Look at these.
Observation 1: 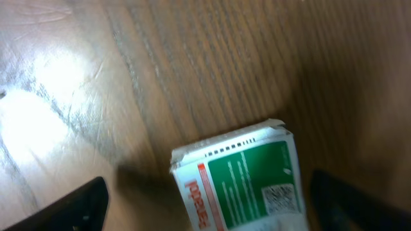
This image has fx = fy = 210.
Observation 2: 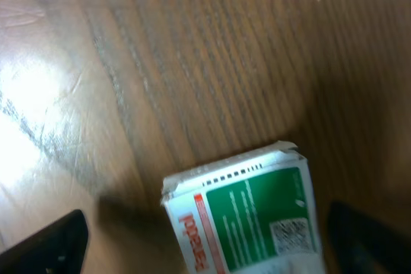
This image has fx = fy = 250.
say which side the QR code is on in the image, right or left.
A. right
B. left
A

